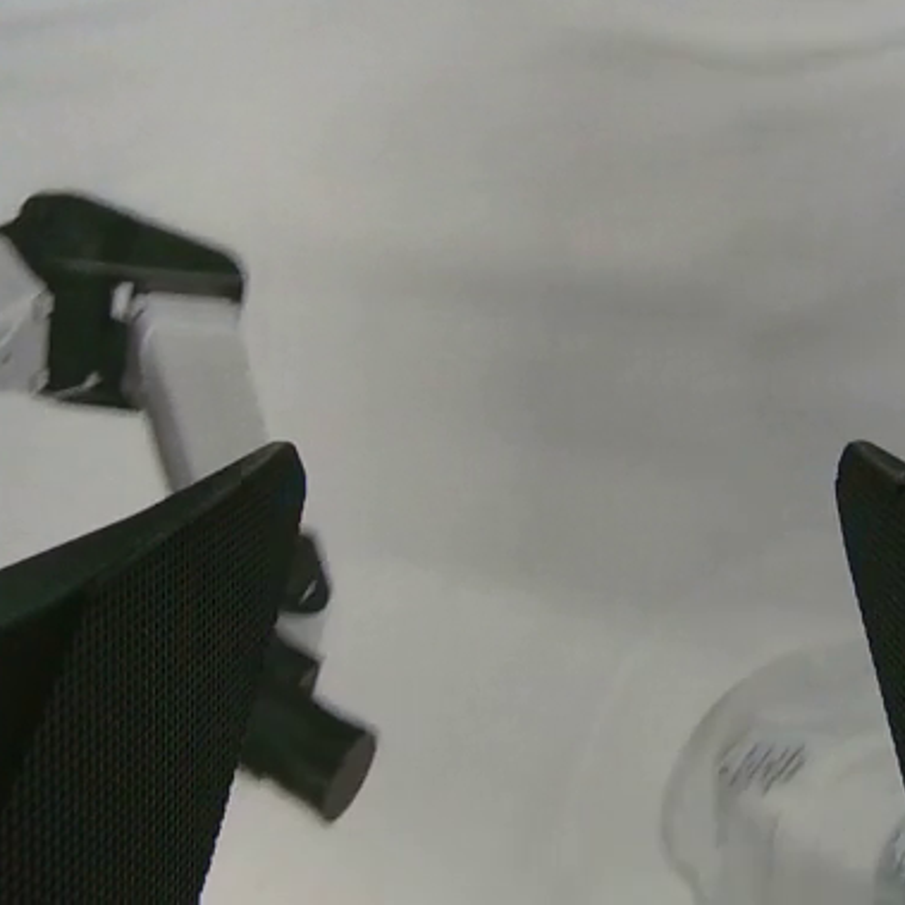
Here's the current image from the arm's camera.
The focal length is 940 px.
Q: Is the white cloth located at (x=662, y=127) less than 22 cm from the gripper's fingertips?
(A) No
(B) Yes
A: B
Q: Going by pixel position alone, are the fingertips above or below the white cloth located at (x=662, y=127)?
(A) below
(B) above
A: A
